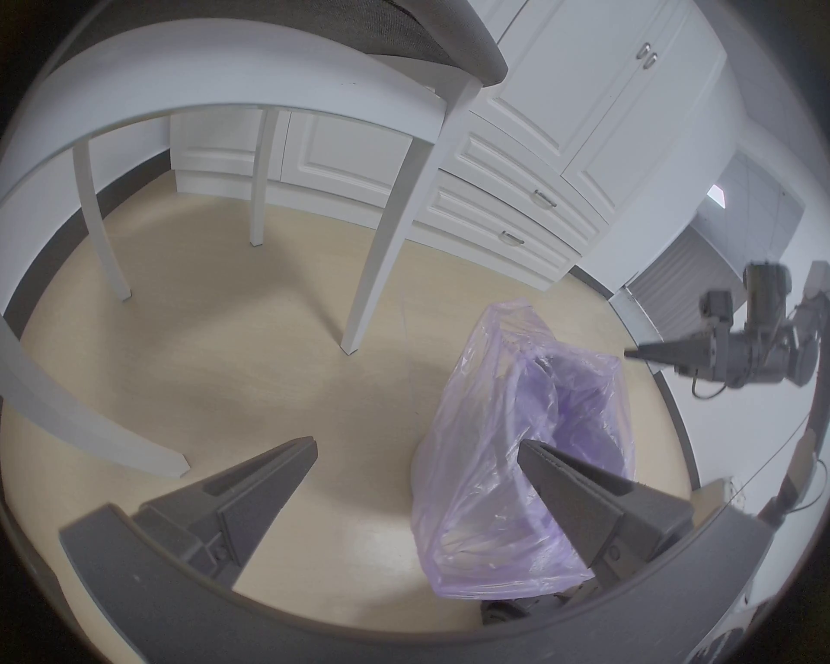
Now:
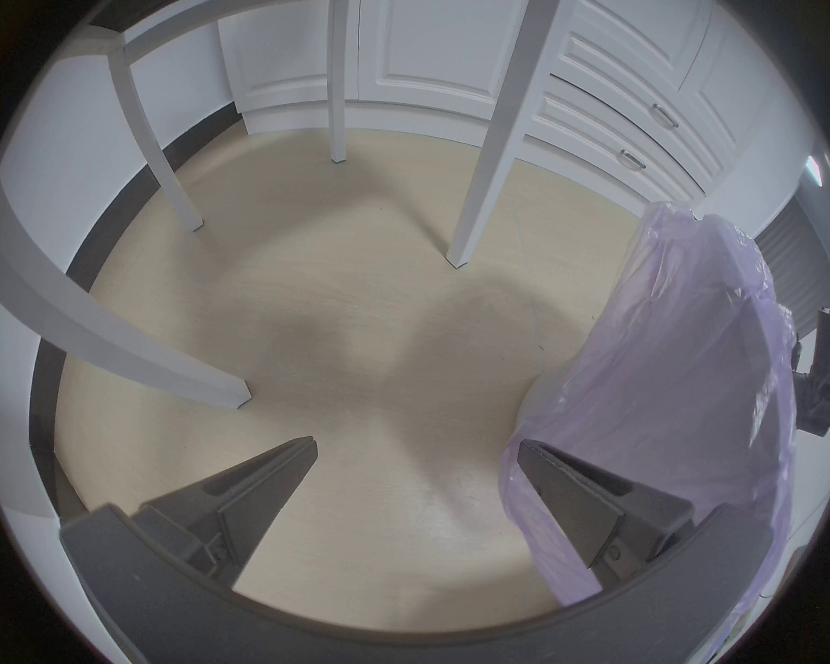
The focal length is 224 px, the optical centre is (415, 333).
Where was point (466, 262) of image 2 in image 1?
[356, 349]
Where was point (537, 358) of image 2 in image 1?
[413, 421]
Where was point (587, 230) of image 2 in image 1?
[465, 305]
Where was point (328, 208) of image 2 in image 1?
[244, 296]
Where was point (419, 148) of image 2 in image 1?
[328, 234]
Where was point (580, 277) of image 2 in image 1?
[453, 349]
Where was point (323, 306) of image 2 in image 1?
[242, 391]
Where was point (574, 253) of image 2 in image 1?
[450, 329]
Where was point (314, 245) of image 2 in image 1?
[232, 334]
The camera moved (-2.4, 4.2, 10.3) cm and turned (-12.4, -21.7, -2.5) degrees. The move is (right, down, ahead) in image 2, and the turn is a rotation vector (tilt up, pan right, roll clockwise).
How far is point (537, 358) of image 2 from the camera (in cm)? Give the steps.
In image 1: (413, 421)
Lens distortion: too large to triangulate
Depth by eye ≈ 27.3 cm
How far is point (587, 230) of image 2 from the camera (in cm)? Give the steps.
In image 1: (465, 305)
Lens distortion: too large to triangulate
Depth by eye ≈ 42.2 cm
